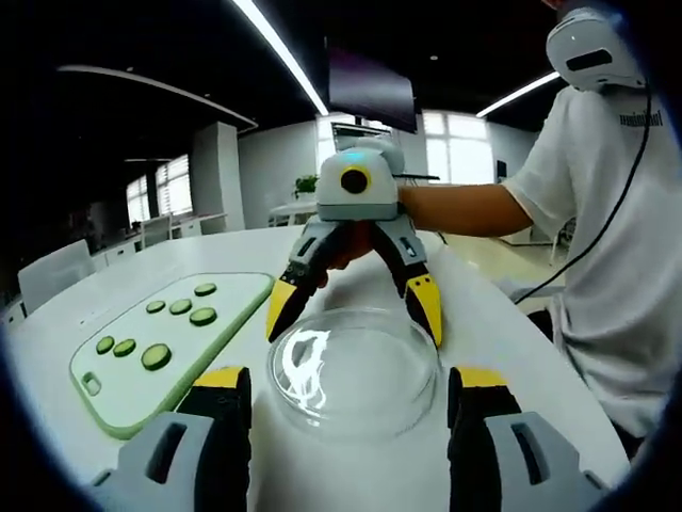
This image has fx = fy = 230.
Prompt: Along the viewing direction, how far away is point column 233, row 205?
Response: 3.98 meters

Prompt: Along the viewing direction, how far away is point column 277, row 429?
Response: 0.09 meters

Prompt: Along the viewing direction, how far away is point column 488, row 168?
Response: 4.11 meters

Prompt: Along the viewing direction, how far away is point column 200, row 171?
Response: 3.49 meters

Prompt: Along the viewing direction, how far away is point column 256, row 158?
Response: 4.48 meters

